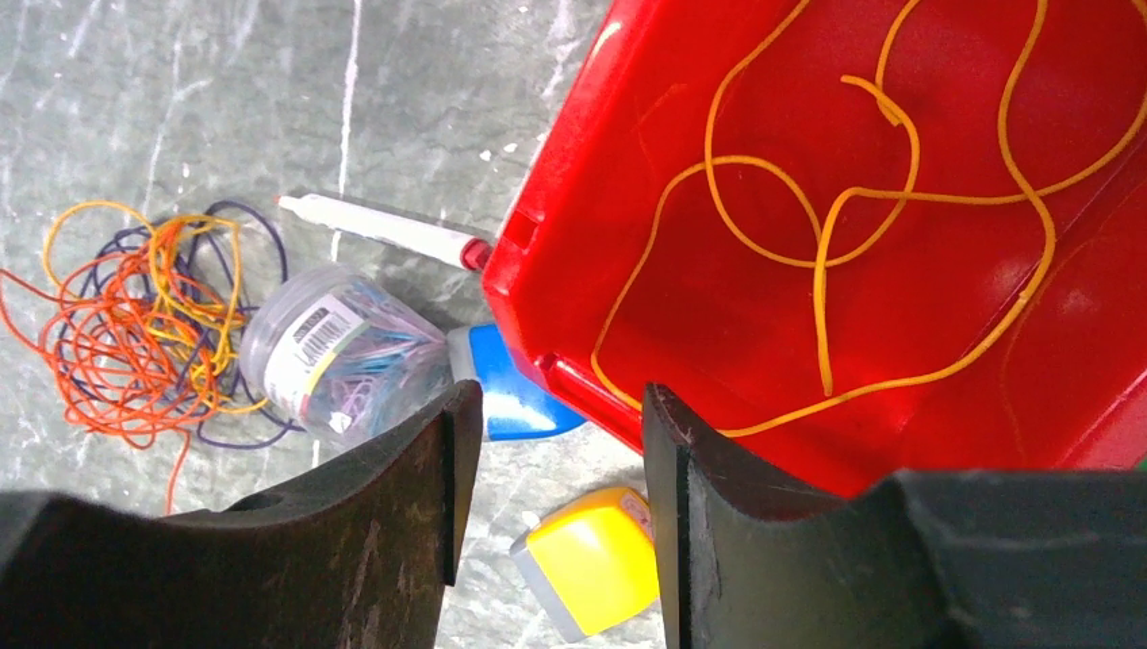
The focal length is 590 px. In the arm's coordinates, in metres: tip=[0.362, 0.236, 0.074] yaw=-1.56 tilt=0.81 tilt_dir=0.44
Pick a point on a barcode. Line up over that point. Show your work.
Barcode: at (319, 335)
Going straight down, the gripper lands at: (590, 378)
Gap right in the image: about -0.098 m
Gap up in the image: about 0.006 m
Image right, in the arm's axes = (cos(yaw), sin(yaw)) = (cos(-1.56), sin(-1.56)) = (0.011, -1.000)
Image up, in the arm's axes = (-sin(yaw), cos(yaw)) = (1.000, 0.011)
Move = gap right * image right + gap up * image up = -0.098 * (0.011, -1.000) + 0.006 * (1.000, 0.011) = (0.005, 0.098) m
New position = tip + move = (0.362, 0.236) + (0.005, 0.098) = (0.367, 0.334) m
Length of the move = sqrt(0.005^2 + 0.098^2) = 0.098 m
Already lined up (within 0.02 m)? 0.098 >= 0.02, so no
